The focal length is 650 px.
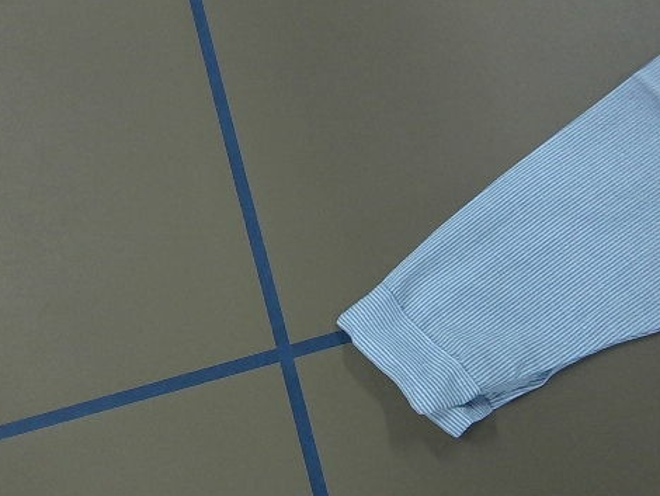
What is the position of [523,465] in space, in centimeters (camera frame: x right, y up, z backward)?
(12.7, -14.3, -42.5)

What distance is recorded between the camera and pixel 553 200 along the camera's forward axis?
1.536 feet

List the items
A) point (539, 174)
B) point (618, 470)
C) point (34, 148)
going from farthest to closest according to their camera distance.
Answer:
point (34, 148) → point (539, 174) → point (618, 470)

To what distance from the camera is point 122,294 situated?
0.476m

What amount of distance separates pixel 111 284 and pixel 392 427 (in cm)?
22.8

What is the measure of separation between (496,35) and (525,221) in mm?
149

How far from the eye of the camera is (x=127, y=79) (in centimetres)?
52.3

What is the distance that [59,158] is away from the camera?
1.671 feet

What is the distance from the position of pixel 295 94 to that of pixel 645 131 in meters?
0.256

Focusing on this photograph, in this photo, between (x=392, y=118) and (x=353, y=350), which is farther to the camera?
(x=392, y=118)

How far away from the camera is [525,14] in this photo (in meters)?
0.510

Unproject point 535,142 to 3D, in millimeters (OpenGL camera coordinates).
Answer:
(150, 76, -483)

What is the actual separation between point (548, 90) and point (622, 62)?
0.193 feet

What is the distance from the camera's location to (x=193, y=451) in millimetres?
442

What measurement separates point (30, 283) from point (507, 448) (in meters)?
0.362

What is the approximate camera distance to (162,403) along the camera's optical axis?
1.485 ft

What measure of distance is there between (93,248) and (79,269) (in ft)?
0.061

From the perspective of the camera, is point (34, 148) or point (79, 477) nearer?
point (79, 477)

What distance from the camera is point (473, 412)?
0.424 m

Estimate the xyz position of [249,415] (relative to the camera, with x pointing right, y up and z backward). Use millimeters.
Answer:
(-56, -116, -446)

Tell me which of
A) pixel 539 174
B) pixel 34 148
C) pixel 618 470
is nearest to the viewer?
pixel 618 470

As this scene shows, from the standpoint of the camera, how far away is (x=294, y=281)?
1.538ft

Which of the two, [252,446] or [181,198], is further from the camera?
[181,198]
